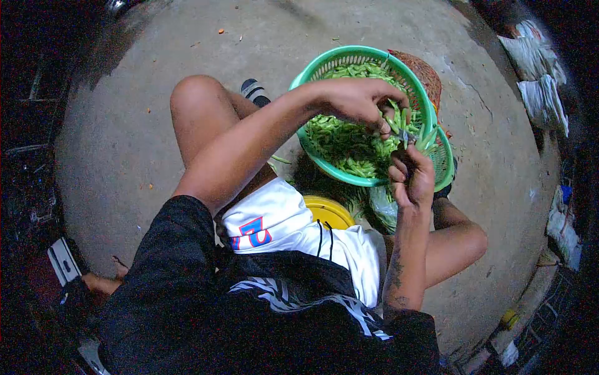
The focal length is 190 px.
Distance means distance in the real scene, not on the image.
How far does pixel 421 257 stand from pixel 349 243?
7.31 inches

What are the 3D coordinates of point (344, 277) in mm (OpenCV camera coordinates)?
(101, 186, 371)

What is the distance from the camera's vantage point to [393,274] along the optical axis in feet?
1.030

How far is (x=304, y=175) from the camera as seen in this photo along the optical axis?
0.807 m

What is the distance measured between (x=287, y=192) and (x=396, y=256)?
26.9 cm

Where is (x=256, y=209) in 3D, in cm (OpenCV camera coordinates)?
(-7.7, 3.5, 35.9)

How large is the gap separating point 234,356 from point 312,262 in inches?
10.84

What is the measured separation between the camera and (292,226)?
0.398m

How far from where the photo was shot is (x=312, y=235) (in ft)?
1.338

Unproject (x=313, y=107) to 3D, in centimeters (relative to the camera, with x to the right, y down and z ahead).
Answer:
(2.1, -10.5, 22.7)

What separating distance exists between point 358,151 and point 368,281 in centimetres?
28.6

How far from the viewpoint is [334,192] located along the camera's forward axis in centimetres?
80.5

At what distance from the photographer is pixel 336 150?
395 millimetres

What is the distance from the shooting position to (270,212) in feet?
1.222

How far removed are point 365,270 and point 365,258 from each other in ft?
0.097

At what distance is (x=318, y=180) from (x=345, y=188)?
0.394ft

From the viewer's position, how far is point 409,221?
28.0 cm

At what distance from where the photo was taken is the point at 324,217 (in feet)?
1.954
